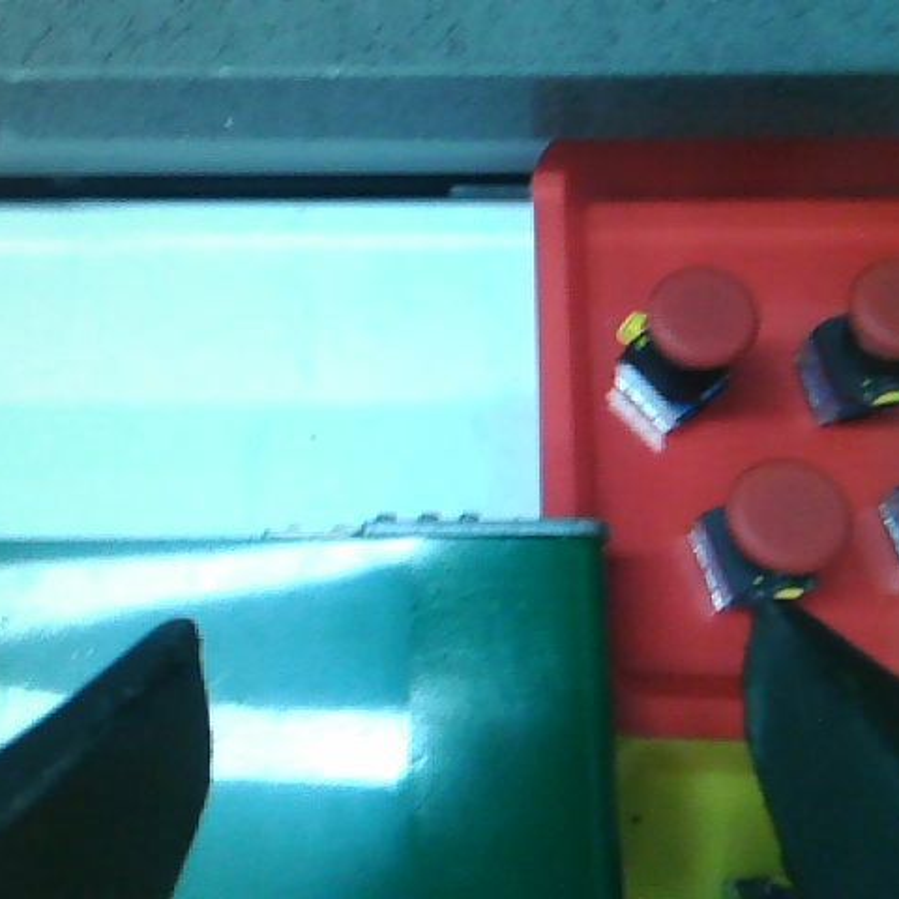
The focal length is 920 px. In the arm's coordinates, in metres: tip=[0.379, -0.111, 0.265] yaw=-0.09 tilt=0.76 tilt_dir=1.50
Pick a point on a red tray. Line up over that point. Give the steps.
Red tray: pixel (787, 214)
Going straight down, the gripper lands at: (504, 764)
Offset right in the picture ≈ 0.132 m
Offset up in the picture ≈ 0.230 m
Picture right, in the arm's axes = (cos(yaw), sin(yaw)) = (cos(-0.09), sin(-0.09)) = (0.996, -0.090)
Picture up, in the arm's axes = (-sin(yaw), cos(yaw)) = (0.090, 0.996)
Move = offset right · picture right + offset up · picture up = 0.132 · (0.996, -0.090) + 0.230 · (0.090, 0.996) = (0.152, 0.217) m
Goal = tip + move = (0.379, -0.111) + (0.152, 0.217) = (0.531, 0.106) m
Length of the move = √(0.152² + 0.217²) = 0.265 m
Lined up before moving (within 0.02 m)? 0.265 ≥ 0.02, so no
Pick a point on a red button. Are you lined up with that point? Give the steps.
Red button: pixel (787, 514)
Going straight down, the gripper lands at: (504, 764)
Offset right in the picture ≈ 0.091 m
Offset up in the picture ≈ 0.071 m
Picture right, in the arm's axes = (cos(yaw), sin(yaw)) = (cos(-0.09), sin(-0.09)) = (0.996, -0.090)
Picture up, in the arm's axes = (-sin(yaw), cos(yaw)) = (0.090, 0.996)
Move = offset right · picture right + offset up · picture up = 0.091 · (0.996, -0.090) + 0.071 · (0.090, 0.996) = (0.097, 0.063) m
Goal = tip + move = (0.379, -0.111) + (0.097, 0.063) = (0.476, -0.048) m
Length of the move = √(0.097² + 0.063²) = 0.116 m
Lined up (within 0.02 m)? 0.116 ≥ 0.02, so no
